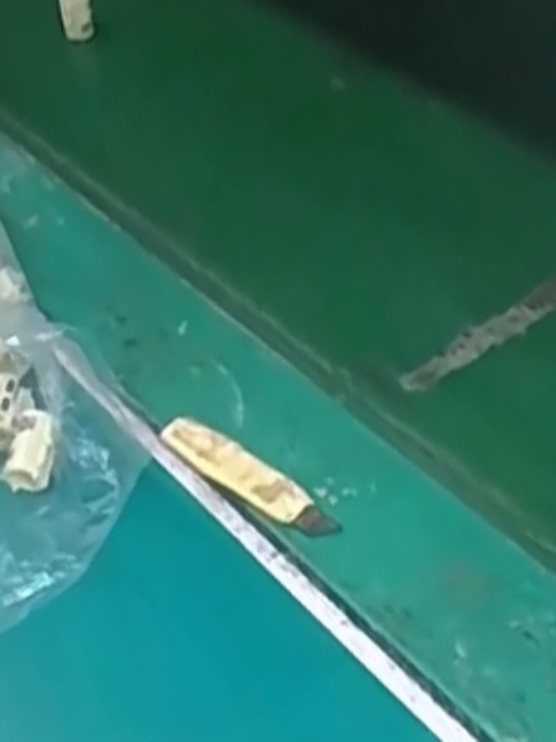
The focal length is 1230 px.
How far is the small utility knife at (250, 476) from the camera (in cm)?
36.2
